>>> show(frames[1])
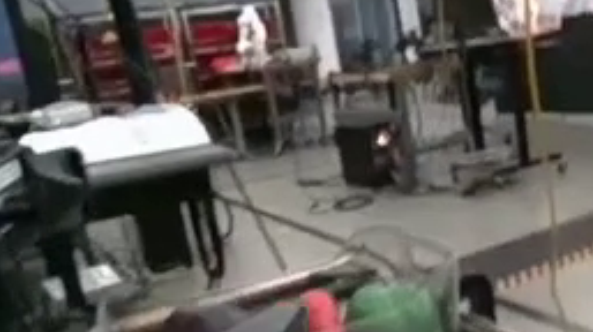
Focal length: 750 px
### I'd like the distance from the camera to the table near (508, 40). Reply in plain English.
It's about 5.37 metres away.

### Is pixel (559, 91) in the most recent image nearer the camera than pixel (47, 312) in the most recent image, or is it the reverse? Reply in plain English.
Going with pixel (47, 312) in the most recent image.

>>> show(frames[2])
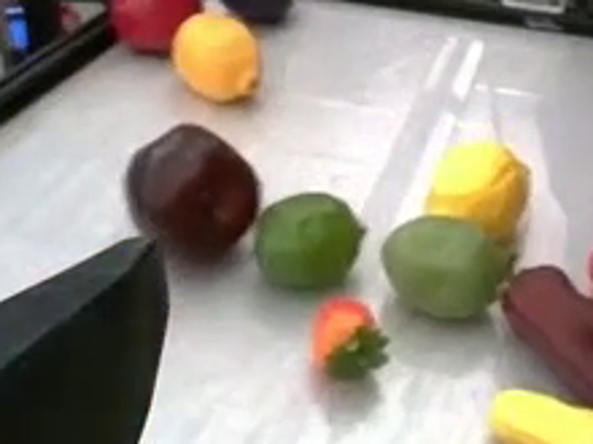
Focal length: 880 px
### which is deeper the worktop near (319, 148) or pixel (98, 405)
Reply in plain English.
The worktop near (319, 148).

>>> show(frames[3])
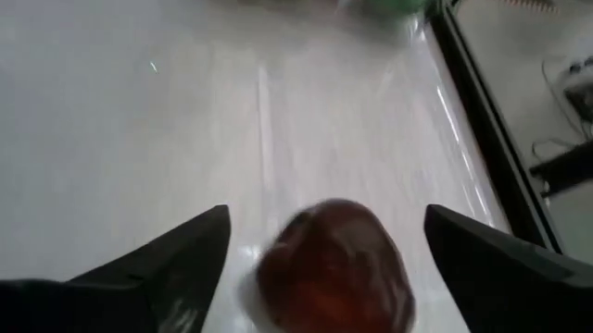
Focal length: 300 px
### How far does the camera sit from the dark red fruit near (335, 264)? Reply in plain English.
I'd say 0.13 metres.

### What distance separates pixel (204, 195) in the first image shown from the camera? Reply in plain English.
Around 1.44 metres.

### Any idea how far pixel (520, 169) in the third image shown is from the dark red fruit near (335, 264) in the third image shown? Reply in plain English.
That's roughly 0.22 metres.

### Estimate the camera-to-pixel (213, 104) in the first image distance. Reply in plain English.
Somewhere near 5.91 metres.

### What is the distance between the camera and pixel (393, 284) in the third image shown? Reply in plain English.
0.13 metres, roughly.

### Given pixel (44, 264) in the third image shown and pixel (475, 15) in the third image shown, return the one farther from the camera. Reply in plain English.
Farther: pixel (475, 15) in the third image shown

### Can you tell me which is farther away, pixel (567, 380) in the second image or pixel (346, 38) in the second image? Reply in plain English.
That would be pixel (346, 38) in the second image.

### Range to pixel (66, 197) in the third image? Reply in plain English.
The depth is 0.16 metres.

